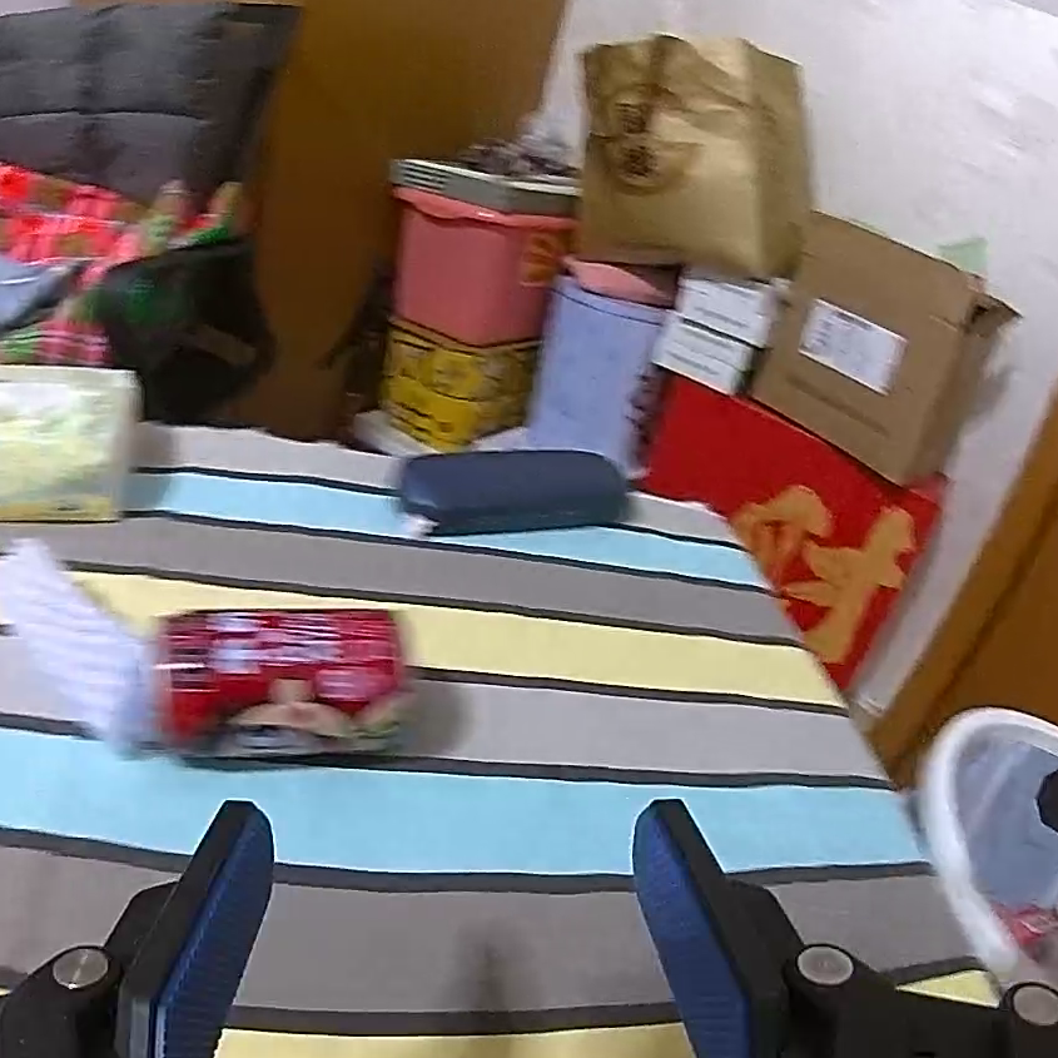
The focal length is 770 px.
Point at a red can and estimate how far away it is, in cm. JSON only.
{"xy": [312, 677], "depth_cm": 23.9}
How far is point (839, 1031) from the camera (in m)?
0.062
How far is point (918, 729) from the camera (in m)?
1.007
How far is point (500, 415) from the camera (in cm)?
112.4
